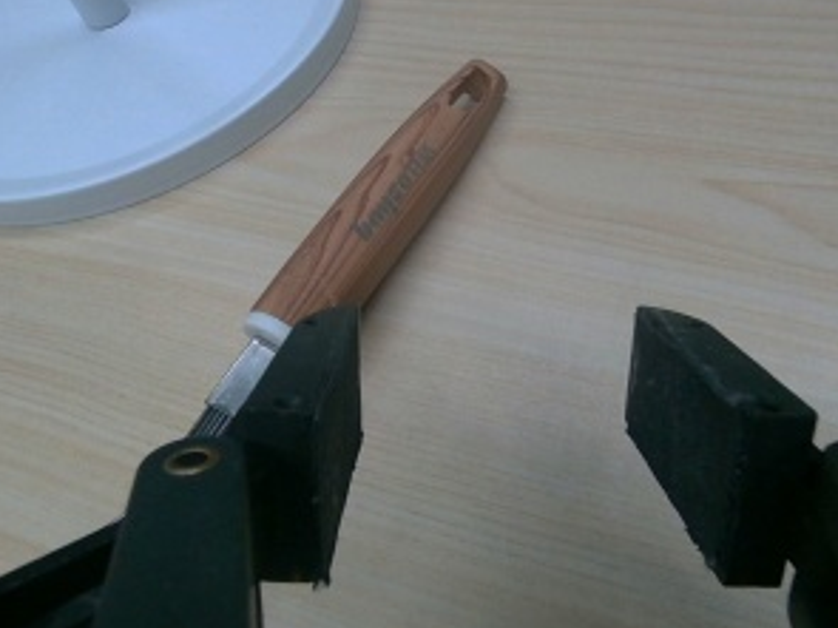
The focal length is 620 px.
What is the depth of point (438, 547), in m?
0.139
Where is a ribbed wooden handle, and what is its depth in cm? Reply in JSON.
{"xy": [347, 251], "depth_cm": 16.1}
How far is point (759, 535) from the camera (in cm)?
7.3
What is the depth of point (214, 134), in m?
0.207
